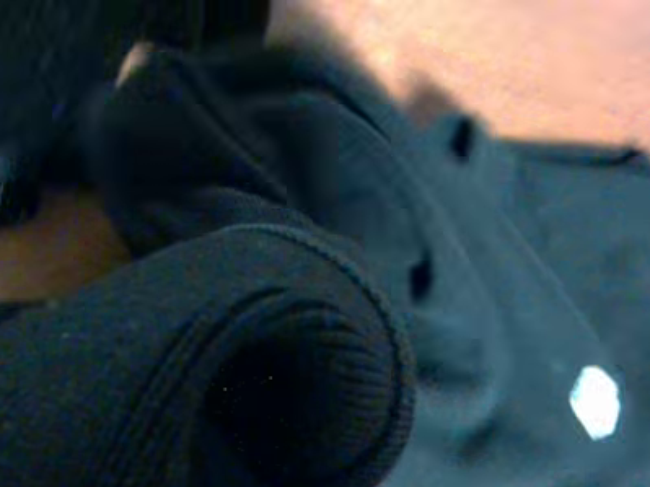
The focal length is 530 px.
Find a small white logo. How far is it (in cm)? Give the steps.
Location: (597, 391)
Opposite edges: (595, 367), (595, 440)
Apparent span = 440 - 367 = 73 px
Real span ≈ 3.9 cm
Depth = focal length * real span / apparent span = 530 * 3.9 / 73 = 28.3 cm
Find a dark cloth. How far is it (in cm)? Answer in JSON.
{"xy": [136, 434], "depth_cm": 5.9}
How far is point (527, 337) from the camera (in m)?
0.269
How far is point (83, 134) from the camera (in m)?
0.200
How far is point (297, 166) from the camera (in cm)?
22.4
